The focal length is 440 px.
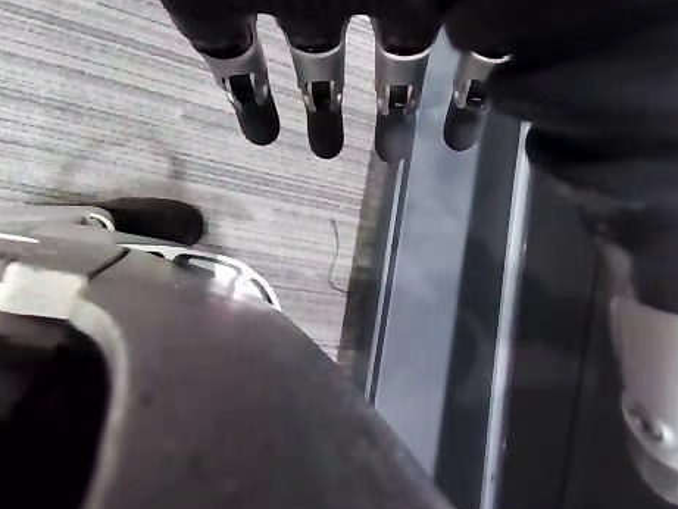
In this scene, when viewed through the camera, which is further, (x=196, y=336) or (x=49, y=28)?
(x=49, y=28)

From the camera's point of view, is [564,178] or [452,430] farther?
[452,430]

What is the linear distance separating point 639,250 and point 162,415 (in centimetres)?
7.9

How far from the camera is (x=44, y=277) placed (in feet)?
0.450

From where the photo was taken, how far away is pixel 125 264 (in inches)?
5.52

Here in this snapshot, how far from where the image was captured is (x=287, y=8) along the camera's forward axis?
3.37 inches

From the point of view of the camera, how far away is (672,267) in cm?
6.7

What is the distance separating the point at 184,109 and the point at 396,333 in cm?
38.6

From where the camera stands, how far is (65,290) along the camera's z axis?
0.422 ft

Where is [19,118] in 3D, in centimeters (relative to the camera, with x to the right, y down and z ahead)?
(-35.5, -15.2, 53.5)

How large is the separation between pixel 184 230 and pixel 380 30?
51.1cm

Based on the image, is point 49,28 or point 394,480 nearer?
point 394,480

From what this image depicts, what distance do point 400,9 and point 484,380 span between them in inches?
22.00

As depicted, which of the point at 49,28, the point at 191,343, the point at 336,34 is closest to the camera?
the point at 191,343

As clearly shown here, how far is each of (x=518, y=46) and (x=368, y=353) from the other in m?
0.501

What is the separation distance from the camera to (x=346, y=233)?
0.659 metres

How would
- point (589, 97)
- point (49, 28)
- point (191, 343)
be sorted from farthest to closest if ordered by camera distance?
point (49, 28)
point (191, 343)
point (589, 97)

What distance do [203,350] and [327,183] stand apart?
572 millimetres

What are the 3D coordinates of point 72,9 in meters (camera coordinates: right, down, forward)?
(-0.305, -0.283, 0.548)

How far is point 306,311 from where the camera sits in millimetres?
645

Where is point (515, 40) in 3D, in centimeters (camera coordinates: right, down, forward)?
(2.5, -3.0, 6.2)

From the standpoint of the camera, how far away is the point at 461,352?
56.0 centimetres

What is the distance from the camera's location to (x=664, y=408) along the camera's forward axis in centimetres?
8.5
